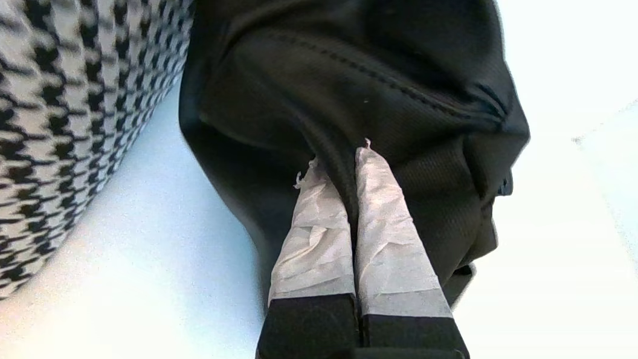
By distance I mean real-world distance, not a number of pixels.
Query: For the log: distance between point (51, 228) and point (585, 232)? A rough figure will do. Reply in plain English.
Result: approx 648 mm
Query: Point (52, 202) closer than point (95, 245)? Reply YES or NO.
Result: YES
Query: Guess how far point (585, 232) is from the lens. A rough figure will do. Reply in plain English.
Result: About 576 mm.
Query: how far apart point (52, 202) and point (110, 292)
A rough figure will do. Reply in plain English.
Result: It comes to 87 mm.
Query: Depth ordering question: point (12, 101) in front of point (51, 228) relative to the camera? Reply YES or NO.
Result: YES
